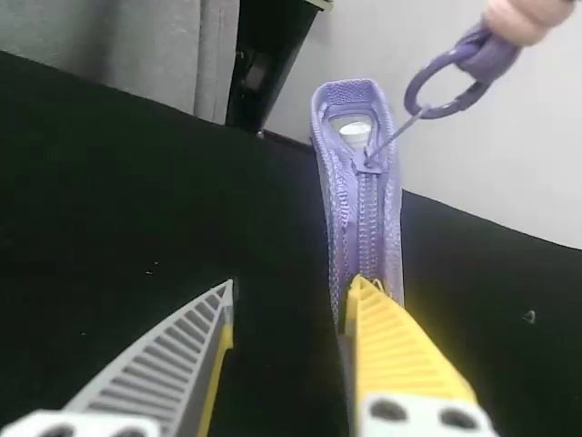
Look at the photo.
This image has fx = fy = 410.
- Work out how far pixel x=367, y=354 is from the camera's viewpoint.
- approximately 9.6 cm
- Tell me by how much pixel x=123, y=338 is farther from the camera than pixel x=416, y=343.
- approximately 16.9 cm
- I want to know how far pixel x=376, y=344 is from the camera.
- approximately 9.9 cm
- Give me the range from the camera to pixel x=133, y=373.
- approximately 8.8 cm
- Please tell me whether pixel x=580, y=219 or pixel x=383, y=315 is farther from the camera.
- pixel x=580, y=219
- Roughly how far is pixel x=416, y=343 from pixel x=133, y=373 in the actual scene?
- approximately 6.4 cm
